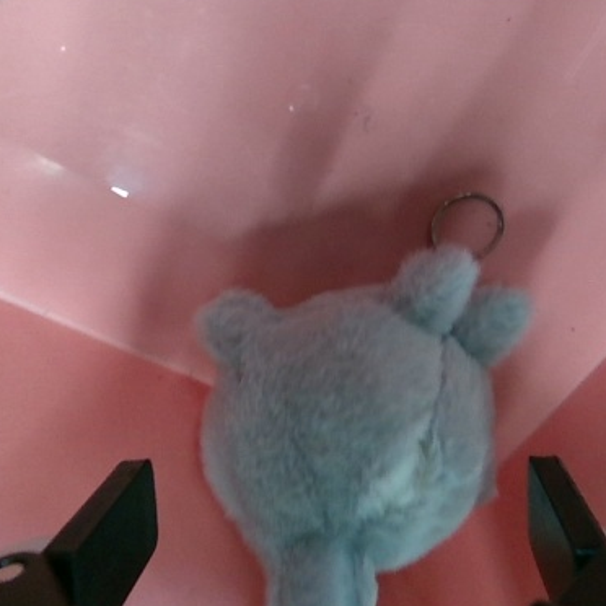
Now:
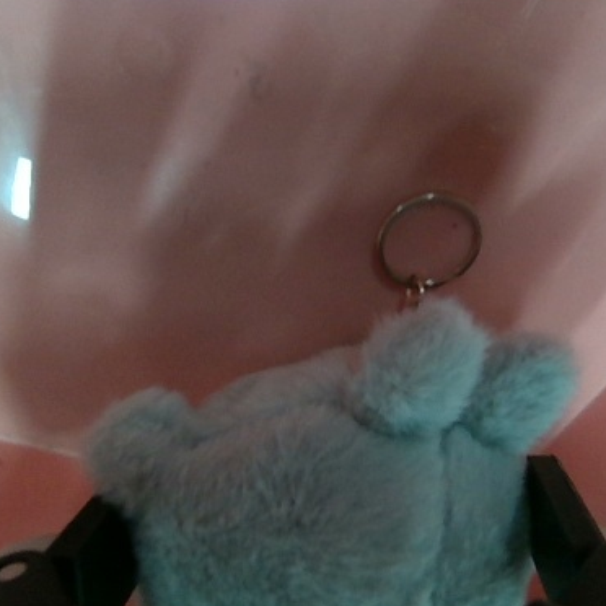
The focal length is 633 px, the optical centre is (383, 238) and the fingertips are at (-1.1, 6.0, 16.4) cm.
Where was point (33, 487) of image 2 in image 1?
[193, 403]
